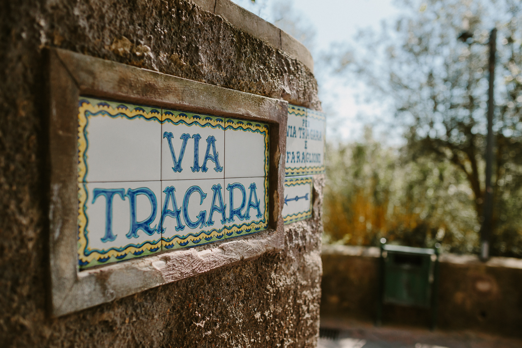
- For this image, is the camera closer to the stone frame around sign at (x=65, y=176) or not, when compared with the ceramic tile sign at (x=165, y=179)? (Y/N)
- Y
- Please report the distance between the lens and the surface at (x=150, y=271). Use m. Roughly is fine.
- 1.18 meters
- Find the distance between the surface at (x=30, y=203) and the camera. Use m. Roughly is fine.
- 1.03 meters
